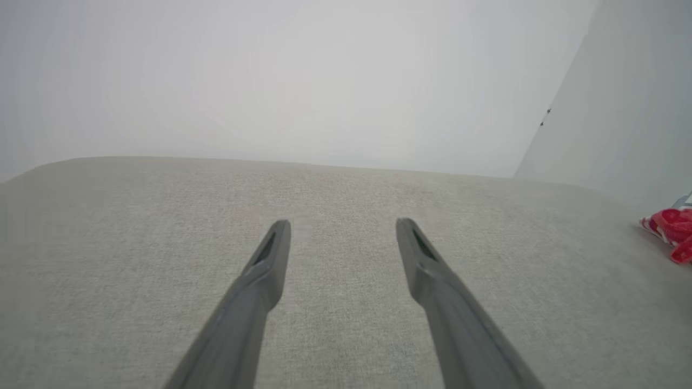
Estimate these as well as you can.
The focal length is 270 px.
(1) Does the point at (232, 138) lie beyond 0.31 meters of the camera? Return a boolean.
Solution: True
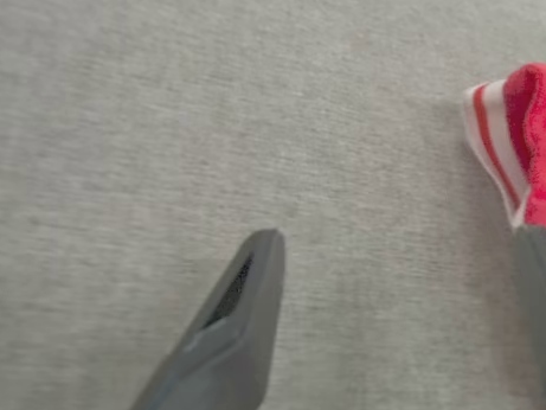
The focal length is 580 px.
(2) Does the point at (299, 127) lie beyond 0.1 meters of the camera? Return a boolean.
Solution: True
